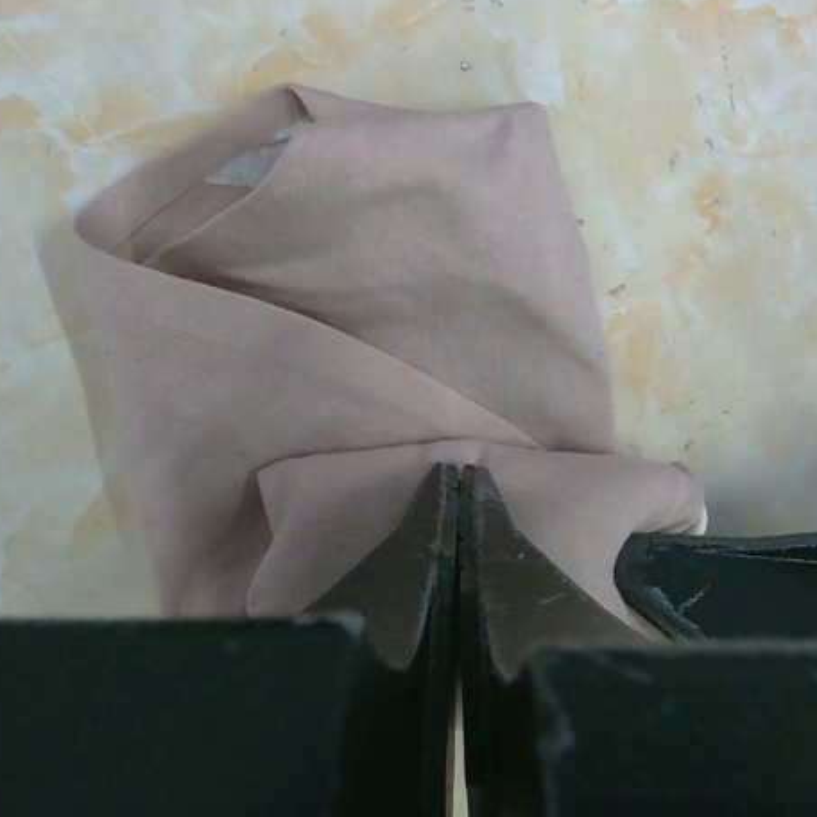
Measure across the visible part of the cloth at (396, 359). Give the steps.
Physical size ≈ 9.8 cm
Opposite edges: (112, 412), (598, 322)
Apparent size = √((598 - 112)² + (412 - 322)²) = 494 px
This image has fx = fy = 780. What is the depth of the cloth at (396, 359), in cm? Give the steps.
Distance from the camera = focal length · physical size / apparent size = 780 · 9.8 / 494 = 15.5 cm
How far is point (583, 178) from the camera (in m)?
0.18
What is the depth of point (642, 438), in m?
0.19
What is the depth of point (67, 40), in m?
0.14
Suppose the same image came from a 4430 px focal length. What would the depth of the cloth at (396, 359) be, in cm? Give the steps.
Distance from the camera = focal length · physical size / apparent size = 4430 · 9.8 / 494 = 87.9 cm
